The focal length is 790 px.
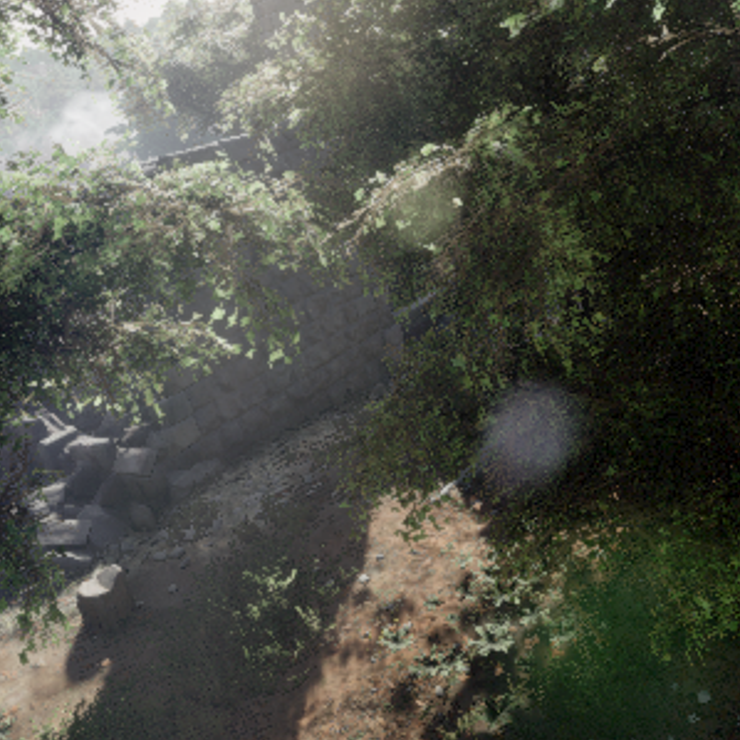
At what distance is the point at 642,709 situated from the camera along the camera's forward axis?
7073 millimetres

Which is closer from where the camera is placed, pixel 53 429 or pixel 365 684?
pixel 365 684

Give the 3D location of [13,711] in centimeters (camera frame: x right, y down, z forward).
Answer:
(-352, 340, 891)

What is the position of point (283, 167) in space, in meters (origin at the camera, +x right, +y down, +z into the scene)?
(-1.42, -3.57, 13.74)

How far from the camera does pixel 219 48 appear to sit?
73.9 ft

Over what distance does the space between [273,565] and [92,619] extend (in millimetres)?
2147

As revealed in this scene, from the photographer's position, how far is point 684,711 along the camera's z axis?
6890 mm

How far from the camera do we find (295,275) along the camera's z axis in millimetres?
13934

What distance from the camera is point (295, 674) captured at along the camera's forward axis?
8.58 metres

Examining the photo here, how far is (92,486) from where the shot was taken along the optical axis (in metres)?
12.5

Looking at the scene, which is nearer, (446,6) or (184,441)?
(446,6)

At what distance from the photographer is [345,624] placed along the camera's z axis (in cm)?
889

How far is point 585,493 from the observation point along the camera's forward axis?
4.61 meters

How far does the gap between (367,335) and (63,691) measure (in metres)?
8.00

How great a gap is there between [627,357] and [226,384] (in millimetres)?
7865

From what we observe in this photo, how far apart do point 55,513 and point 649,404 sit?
31.7 feet

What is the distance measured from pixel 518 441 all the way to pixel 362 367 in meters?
4.75

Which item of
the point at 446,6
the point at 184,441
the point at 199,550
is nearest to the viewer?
the point at 446,6

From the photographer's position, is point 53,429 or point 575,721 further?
point 53,429

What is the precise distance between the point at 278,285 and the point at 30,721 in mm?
7352

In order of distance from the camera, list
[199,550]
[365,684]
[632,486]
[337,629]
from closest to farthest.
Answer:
[632,486] < [365,684] < [337,629] < [199,550]

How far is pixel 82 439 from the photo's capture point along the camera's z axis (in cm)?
1282

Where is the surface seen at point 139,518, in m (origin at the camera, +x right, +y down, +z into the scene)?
(-3.04, 1.95, 11.52)
